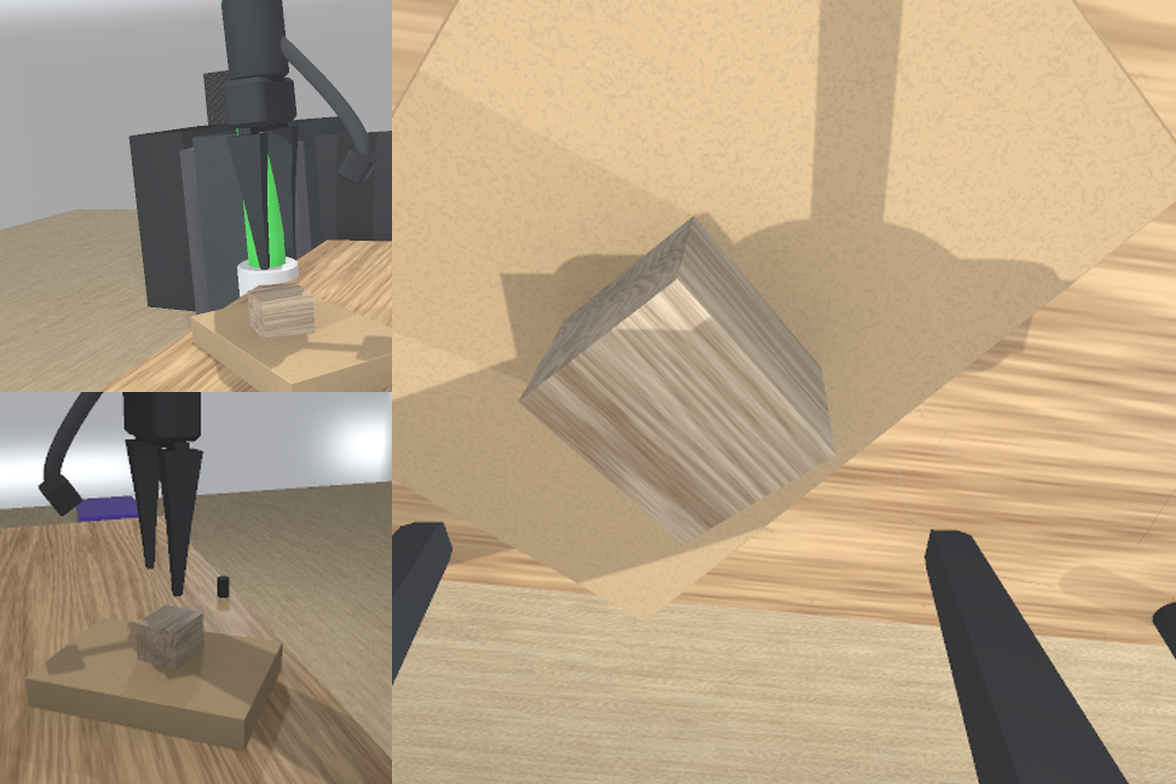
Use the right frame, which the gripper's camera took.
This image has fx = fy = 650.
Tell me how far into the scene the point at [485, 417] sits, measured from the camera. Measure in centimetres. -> approx. 17.9 centimetres
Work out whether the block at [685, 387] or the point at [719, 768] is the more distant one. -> the point at [719, 768]
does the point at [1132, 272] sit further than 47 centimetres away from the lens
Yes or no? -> no
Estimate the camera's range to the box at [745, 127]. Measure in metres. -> approx. 0.142 metres
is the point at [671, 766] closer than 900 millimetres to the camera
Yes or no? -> no
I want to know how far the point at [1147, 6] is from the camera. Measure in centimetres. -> approx. 16.1 centimetres
